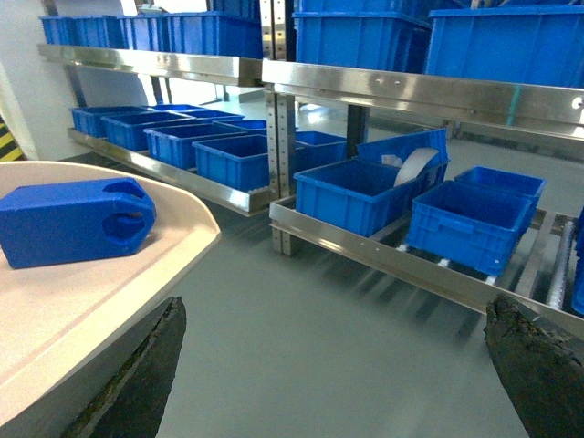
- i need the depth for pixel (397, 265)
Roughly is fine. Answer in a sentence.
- The camera's distance to pixel (397, 265) comes out to 122 cm.
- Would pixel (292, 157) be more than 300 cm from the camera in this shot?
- no
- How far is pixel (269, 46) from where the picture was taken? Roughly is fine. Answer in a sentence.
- Along the camera's viewing axis, pixel (269, 46) is 138 cm out.
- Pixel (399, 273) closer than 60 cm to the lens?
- no
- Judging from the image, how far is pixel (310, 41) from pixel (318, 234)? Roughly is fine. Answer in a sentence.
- From pixel (310, 41) to pixel (318, 234) it is 66 cm.
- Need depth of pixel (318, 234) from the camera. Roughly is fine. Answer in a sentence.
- Pixel (318, 234) is at a depth of 140 cm.
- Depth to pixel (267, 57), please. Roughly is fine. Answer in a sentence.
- In this image, the depth of pixel (267, 57) is roughly 139 cm.
